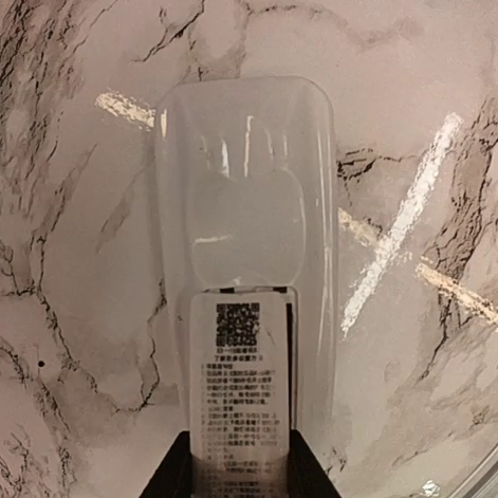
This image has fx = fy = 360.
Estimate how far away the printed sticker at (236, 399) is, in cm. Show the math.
Actual size ≈ 2.4 cm
Edges: (189, 399), (290, 399)
Apparent size = 290 - 189 = 101 px
Depth = focal length * actual size / apparent size = 360 * 2.4 / 101 = 8.6 cm
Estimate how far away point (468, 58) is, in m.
0.089
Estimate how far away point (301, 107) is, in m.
0.081
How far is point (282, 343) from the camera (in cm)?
8.5
